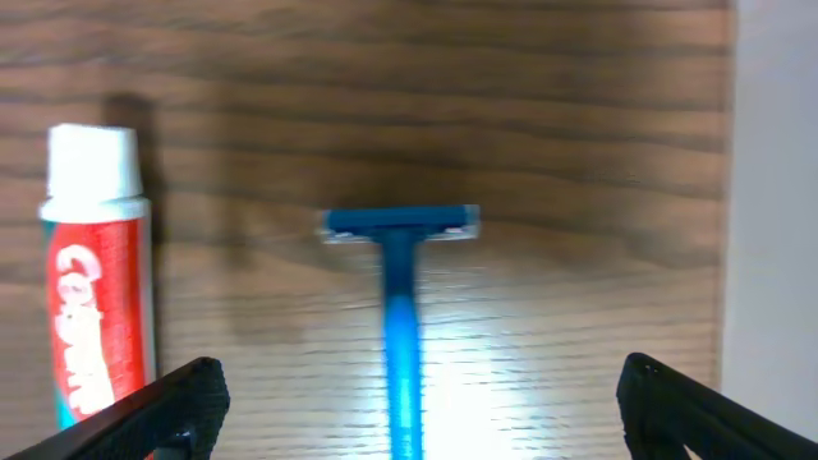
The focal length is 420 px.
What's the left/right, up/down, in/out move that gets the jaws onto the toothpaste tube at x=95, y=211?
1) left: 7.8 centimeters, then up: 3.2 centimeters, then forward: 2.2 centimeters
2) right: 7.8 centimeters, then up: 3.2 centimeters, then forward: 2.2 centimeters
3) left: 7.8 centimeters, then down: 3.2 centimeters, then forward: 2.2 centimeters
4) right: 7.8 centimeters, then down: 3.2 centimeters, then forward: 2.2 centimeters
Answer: 1)
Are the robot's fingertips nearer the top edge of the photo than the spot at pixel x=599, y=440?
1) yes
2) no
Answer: 1)
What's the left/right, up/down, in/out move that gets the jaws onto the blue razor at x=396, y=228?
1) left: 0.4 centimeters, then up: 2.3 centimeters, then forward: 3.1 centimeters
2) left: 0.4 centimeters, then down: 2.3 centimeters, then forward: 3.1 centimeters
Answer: 1)
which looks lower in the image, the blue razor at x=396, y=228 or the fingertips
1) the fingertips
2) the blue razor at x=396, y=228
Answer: 1)
